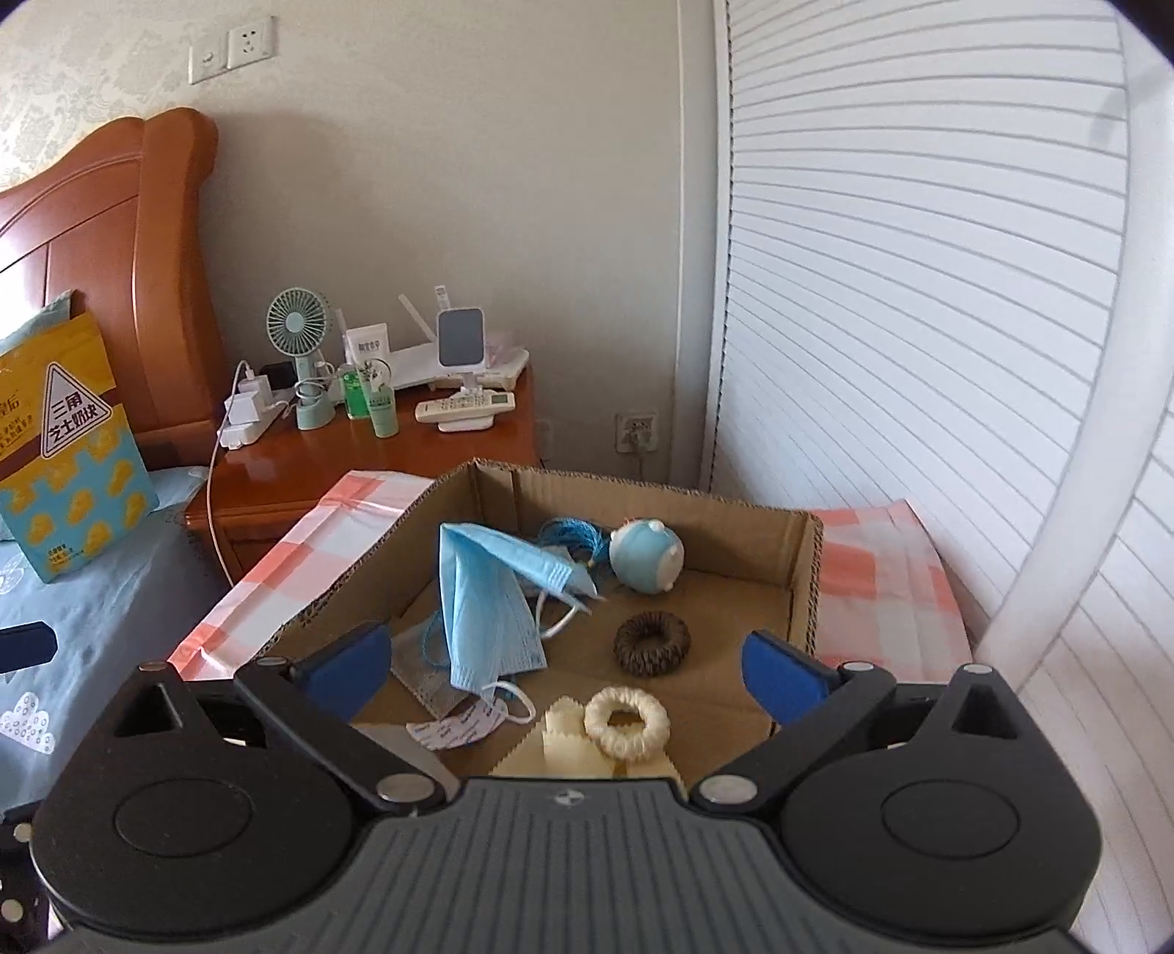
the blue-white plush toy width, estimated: 2 in
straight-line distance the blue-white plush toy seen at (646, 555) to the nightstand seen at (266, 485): 21 in
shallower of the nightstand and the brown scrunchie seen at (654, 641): the brown scrunchie
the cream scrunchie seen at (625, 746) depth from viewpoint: 9 in
